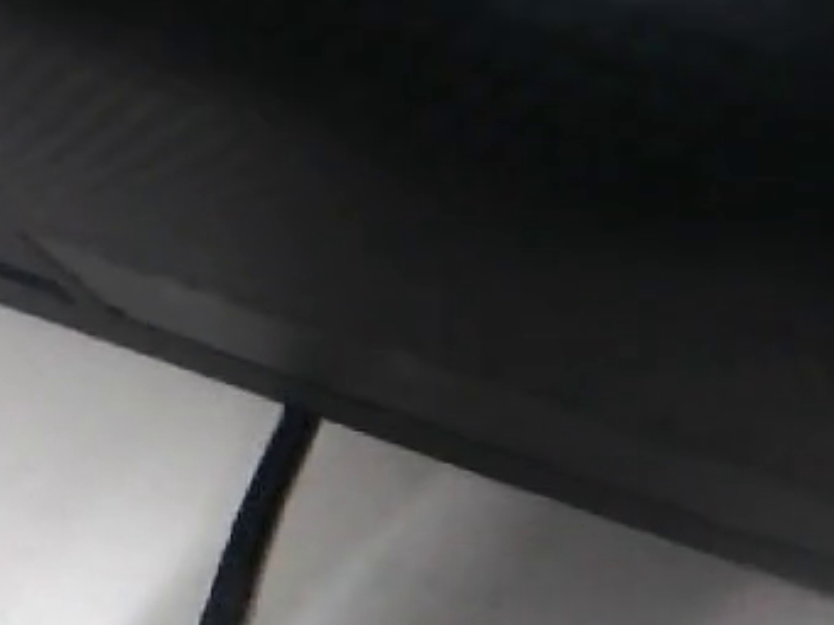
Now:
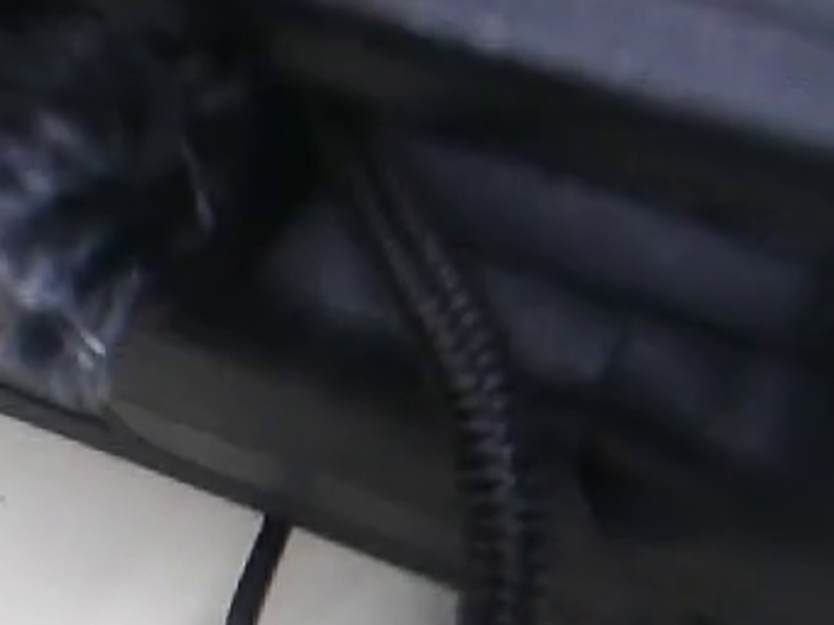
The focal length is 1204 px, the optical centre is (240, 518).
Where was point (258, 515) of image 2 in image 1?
[271, 408]
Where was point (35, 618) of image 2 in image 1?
out of view
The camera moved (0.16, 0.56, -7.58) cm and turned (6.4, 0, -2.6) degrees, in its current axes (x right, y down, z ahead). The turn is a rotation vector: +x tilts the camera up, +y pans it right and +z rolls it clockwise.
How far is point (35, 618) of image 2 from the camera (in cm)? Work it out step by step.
Match in image 1: out of view, so can't triangulate
Depth ≈ 30.7 cm
